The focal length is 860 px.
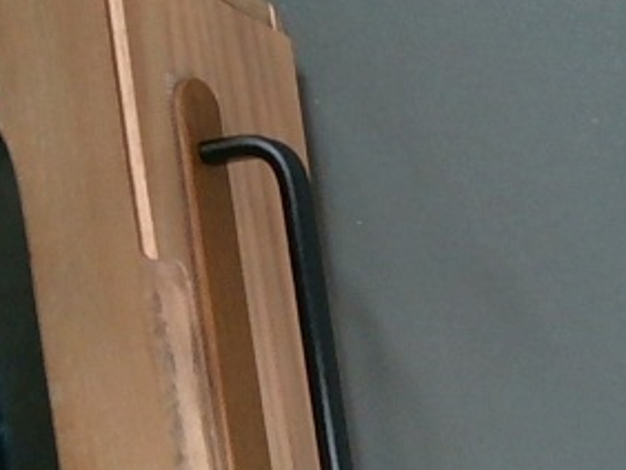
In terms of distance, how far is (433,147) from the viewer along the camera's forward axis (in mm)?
384

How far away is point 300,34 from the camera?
15.83 inches

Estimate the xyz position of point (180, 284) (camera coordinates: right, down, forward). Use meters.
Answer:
(-0.039, 0.015, 0.259)

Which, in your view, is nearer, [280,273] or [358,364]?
[280,273]

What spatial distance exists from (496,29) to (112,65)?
19.3 cm

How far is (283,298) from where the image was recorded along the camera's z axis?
316 mm

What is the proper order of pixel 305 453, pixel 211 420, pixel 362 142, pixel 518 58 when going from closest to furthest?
1. pixel 211 420
2. pixel 305 453
3. pixel 518 58
4. pixel 362 142

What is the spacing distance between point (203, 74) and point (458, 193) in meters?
0.14

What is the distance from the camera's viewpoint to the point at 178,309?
0.843 ft

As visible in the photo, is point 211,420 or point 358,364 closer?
point 211,420

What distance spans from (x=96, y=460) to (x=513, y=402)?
222 mm

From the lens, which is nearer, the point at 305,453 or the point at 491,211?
the point at 305,453

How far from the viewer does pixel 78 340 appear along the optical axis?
0.680 ft

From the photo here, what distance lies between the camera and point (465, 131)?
380 millimetres

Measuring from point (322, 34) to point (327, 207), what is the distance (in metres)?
0.08

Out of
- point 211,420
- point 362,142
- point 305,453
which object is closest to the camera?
point 211,420

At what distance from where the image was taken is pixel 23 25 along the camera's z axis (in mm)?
207

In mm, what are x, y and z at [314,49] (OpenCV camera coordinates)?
(1, -87, 400)

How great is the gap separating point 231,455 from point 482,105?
0.643ft

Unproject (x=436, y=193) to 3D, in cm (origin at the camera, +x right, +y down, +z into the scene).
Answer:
(5.6, -1.9, 38.5)

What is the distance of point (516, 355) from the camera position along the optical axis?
1.235ft

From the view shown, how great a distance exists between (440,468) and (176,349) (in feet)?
0.60

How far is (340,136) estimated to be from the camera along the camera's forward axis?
39.8 centimetres
